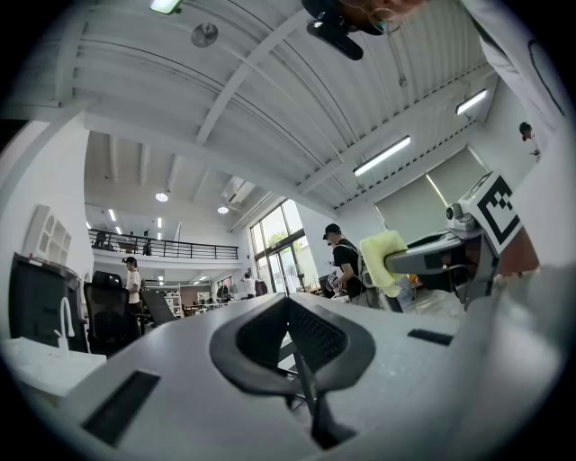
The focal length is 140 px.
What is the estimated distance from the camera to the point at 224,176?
552.5 centimetres

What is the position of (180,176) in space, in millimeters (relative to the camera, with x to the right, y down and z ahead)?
(-4590, -2225, 4841)

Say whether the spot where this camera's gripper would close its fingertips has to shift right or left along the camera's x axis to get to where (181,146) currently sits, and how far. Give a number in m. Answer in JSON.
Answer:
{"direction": "left", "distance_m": 1.138}

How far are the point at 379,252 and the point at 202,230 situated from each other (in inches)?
309.98

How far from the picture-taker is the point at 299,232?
538.8cm

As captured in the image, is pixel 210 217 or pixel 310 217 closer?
pixel 310 217

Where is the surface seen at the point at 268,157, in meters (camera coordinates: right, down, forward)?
(-0.262, -1.077, 1.918)

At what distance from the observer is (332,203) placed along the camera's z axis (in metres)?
3.749

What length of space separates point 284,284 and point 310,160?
4.772 metres

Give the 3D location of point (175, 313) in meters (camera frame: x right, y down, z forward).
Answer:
(-4.664, 3.621, 4.194)

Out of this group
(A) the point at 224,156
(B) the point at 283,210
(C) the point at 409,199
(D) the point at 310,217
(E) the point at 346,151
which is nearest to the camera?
(A) the point at 224,156

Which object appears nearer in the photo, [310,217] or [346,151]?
[346,151]

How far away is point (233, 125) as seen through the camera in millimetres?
1338

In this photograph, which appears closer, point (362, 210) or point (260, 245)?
point (362, 210)

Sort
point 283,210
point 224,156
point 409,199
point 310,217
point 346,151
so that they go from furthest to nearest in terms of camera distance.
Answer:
point 283,210
point 310,217
point 409,199
point 346,151
point 224,156

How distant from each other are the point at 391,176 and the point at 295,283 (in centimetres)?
490.3

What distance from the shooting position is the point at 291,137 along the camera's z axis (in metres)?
1.677

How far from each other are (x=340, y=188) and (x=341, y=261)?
240.9cm

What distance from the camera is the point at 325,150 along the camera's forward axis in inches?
80.23

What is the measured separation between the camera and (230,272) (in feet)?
24.027

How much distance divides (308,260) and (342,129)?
425.0cm

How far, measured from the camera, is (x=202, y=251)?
19.852ft

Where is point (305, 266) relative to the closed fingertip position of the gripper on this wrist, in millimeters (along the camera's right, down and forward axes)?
(733, 1427, 4886)

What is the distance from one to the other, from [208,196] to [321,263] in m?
6.159

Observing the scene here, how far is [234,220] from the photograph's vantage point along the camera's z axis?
310.71 inches

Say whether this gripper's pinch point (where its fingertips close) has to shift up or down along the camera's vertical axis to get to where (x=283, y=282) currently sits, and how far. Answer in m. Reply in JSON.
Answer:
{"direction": "down", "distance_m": 2.216}

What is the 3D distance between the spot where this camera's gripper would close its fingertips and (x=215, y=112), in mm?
1633
